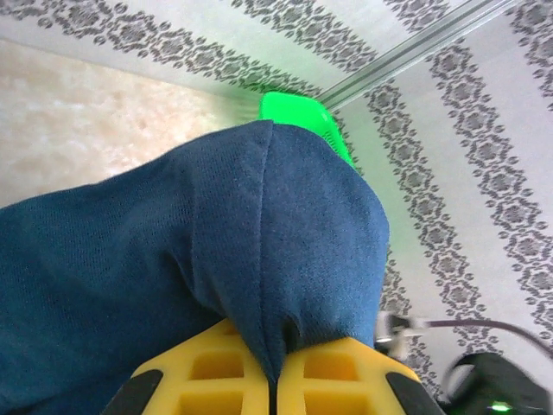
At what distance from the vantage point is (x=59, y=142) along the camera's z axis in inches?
14.97

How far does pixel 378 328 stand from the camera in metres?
0.398

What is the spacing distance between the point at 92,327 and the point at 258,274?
6.4 centimetres

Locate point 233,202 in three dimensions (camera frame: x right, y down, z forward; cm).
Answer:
(-0.8, -0.2, 7.5)

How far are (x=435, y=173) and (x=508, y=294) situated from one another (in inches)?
9.93

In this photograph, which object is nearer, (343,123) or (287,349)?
(287,349)

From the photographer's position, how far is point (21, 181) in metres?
0.338

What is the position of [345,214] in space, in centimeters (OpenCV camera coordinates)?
(1.7, 0.1, 8.0)

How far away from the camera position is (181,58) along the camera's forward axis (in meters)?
0.498

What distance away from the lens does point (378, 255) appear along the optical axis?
0.269ft

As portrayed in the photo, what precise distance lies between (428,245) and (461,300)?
0.118 m

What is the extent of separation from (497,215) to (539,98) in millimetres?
202

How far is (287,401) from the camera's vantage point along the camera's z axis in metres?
0.055

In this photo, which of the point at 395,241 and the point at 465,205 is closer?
the point at 465,205

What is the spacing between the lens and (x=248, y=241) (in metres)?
0.071

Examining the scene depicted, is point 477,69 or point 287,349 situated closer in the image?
point 287,349

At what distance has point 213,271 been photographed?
0.074 meters
